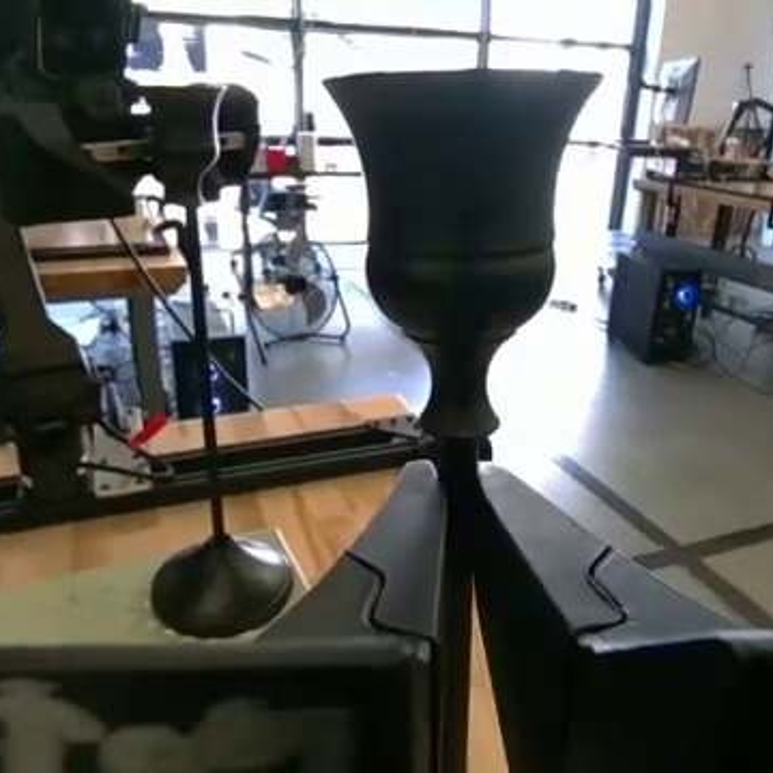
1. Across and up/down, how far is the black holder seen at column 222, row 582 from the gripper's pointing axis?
Left by 9.4 centimeters; down by 14.6 centimeters.
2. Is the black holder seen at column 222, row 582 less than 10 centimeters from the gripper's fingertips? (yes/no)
No.
